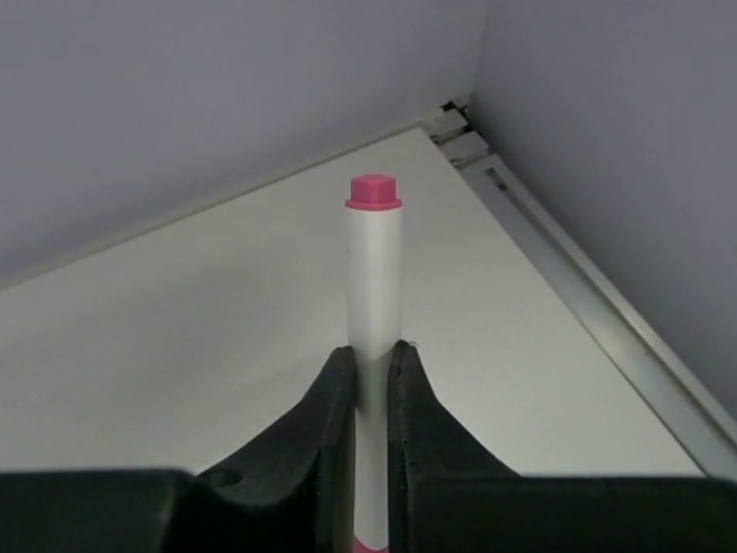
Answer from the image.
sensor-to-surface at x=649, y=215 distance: 0.38 metres.
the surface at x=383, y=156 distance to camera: 0.46 metres.
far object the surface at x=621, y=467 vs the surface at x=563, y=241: The surface at x=563, y=241.
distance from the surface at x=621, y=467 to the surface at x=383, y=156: 0.27 metres.
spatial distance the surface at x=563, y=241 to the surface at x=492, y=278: 0.07 metres.
